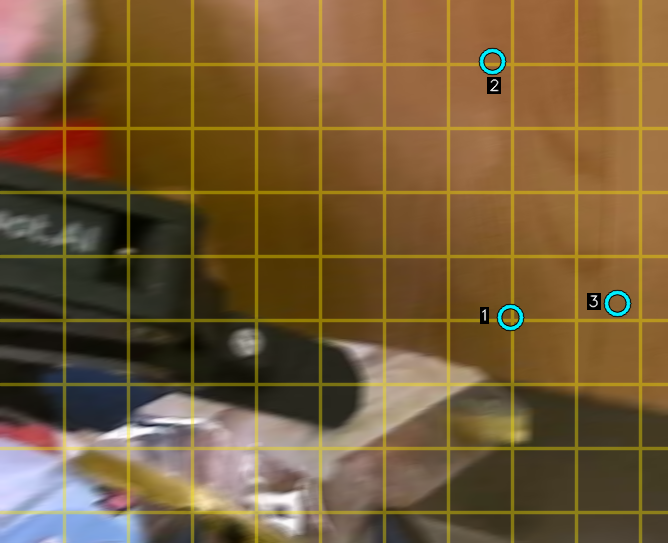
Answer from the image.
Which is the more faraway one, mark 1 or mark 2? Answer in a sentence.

The farther one is mark 1.

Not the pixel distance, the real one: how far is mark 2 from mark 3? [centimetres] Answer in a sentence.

That's roughly 14.1 cm.

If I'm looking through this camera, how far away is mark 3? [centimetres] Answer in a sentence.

It's about 32.1 cm away.

